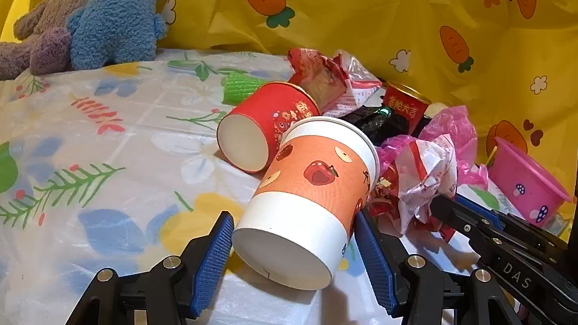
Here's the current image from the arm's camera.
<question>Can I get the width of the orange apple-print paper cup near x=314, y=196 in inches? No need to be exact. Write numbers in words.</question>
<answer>Two inches.</answer>
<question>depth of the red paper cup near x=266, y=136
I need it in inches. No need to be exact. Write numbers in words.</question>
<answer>Seven inches.</answer>
